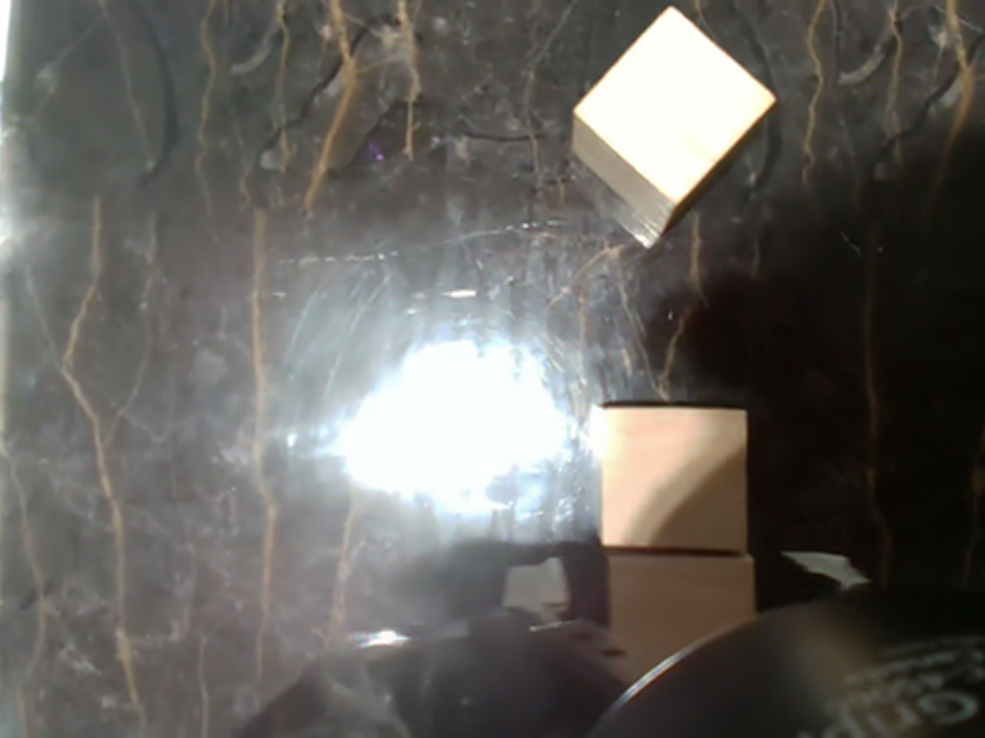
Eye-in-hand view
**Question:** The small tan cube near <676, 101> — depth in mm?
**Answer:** I'd say 193 mm.

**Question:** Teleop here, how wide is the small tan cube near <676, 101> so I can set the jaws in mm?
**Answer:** The small tan cube near <676, 101>: about 37 mm.

